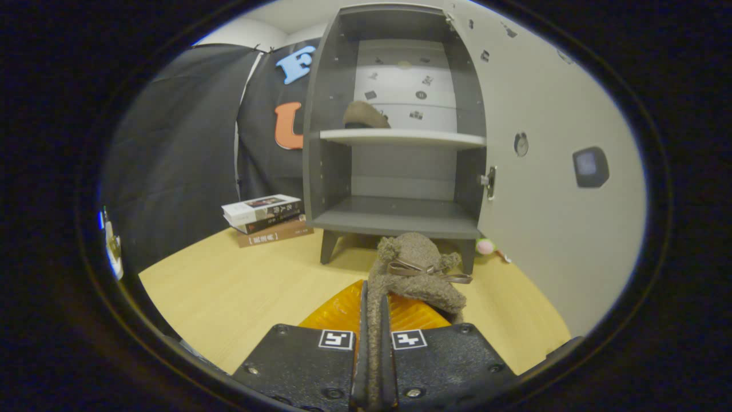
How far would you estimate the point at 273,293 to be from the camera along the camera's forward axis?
11.67 inches

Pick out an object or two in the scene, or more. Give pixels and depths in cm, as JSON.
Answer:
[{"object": "fuzzy brown shoe", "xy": [365, 114], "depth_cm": 39.6}, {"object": "grey shoe cabinet", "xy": [394, 220], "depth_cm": 41.4}, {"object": "wooden table", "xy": [240, 292], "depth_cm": 27.0}]

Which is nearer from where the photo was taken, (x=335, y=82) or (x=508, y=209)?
(x=508, y=209)

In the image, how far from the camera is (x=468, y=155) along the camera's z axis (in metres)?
0.449

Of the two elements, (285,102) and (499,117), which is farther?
(285,102)

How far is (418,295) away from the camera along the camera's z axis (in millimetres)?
105

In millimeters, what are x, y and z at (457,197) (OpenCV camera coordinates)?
(284, -40, 564)

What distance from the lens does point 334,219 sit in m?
0.412

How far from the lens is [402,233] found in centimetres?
35.7

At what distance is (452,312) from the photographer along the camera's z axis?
0.329 ft

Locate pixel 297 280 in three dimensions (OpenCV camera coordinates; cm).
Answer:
(-16.4, 18.6, 35.6)

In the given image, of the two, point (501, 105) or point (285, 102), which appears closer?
point (501, 105)

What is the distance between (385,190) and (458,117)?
0.400m

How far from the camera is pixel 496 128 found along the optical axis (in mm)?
253

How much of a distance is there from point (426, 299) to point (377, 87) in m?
0.722

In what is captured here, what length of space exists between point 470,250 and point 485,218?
0.338 feet

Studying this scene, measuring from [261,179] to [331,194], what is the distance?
66.2 cm

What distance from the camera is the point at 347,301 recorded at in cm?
10.6
